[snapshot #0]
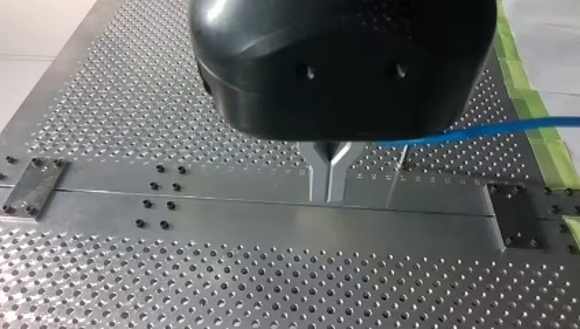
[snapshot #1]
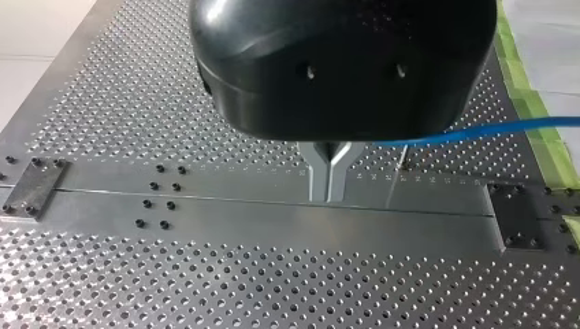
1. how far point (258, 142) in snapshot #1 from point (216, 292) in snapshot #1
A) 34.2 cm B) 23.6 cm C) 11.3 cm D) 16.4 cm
B
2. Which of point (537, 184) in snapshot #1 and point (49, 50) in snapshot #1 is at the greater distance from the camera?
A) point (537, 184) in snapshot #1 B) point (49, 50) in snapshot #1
B
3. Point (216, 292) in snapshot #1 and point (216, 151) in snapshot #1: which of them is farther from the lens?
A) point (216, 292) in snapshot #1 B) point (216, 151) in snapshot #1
B
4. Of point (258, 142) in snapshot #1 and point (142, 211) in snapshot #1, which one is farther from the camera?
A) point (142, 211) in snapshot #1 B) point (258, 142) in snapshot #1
B
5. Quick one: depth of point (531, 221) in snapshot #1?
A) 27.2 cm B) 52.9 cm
B
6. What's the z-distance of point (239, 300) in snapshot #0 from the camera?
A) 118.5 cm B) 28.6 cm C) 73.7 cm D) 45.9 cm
D
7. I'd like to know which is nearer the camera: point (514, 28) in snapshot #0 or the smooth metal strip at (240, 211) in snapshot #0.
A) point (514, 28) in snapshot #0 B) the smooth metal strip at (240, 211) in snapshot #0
B
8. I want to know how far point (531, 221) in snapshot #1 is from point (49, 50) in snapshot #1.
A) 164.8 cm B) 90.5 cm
B
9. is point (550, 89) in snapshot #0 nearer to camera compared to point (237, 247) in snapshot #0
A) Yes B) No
B
